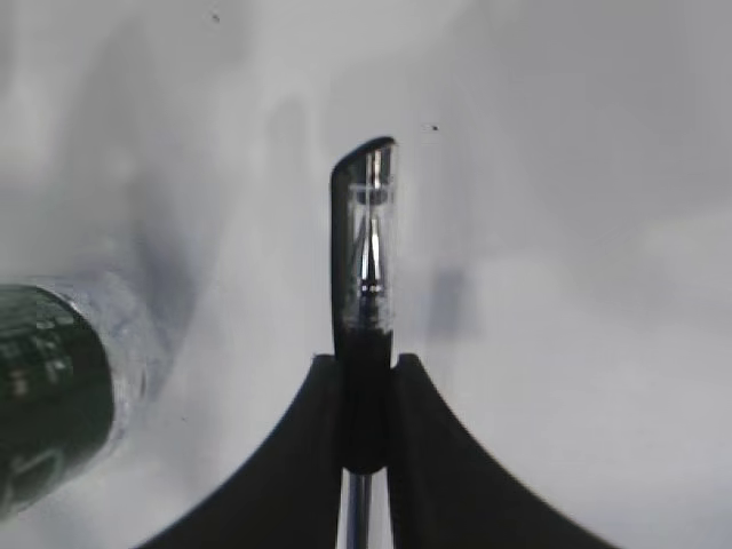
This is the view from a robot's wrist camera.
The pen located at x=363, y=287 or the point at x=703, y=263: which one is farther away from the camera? The point at x=703, y=263.
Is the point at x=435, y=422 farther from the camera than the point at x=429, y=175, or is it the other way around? The point at x=429, y=175.
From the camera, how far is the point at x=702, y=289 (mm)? ~166 mm.
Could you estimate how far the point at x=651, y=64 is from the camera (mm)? ~164 mm.
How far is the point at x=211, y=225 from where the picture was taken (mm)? ~183 mm.
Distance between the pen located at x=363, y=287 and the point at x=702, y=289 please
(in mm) ~113 mm.
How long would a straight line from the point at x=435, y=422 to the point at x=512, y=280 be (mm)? ~93 mm.
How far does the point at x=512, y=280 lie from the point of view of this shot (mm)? ~172 mm.
